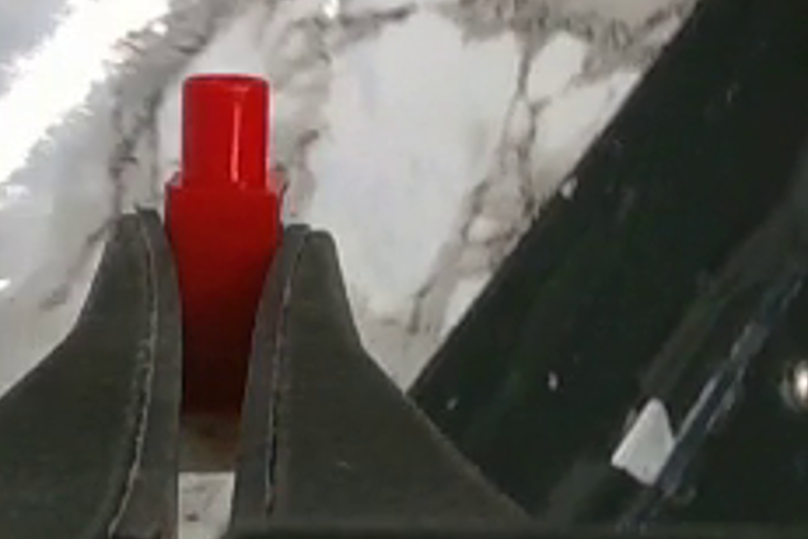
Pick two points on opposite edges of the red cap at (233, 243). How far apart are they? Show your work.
Real size ~ 1.1 cm
Opposite edges: (169, 243), (278, 243)
Size in the image = 278 - 169 = 109 px
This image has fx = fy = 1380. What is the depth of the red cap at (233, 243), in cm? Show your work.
Distance from the camera = focal length * real size / size in the image = 1380 * 1.1 / 109 = 13.9 cm
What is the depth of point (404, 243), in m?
0.244
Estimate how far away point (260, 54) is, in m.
0.230
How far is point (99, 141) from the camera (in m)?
0.214
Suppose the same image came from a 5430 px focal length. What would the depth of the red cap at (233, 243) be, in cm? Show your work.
Distance from the camera = focal length * real size / size in the image = 5430 * 1.1 / 109 = 54.8 cm
